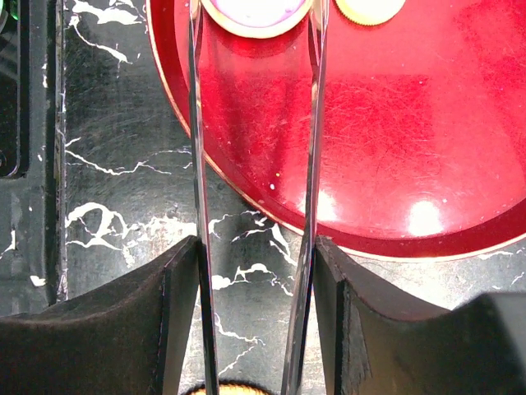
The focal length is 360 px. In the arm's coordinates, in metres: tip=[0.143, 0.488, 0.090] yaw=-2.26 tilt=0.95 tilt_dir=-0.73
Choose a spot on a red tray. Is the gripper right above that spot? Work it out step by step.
Red tray: at (472, 136)
Where the gripper would land: (253, 238)
Gap right in the picture ≈ 0.137 m
Gap up in the picture ≈ 0.063 m
Picture right, in the arm's axes = (cos(yaw), sin(yaw)) = (cos(-2.26), sin(-2.26)) = (-0.636, -0.772)
Picture up, in the arm's axes = (-sin(yaw), cos(yaw)) = (0.772, -0.636)
Move = gap right × picture right + gap up × picture up = 0.137 × (-0.636, -0.772) + 0.063 × (0.772, -0.636) = (-0.038, -0.146) m
Goal = tip + move = (0.143, 0.488) + (-0.038, -0.146) = (0.105, 0.342) m
Length of the move = √((-0.038)² + (-0.146)²) = 0.151 m
Lined up (within 0.02 m)? 0.151 ≥ 0.02, so no
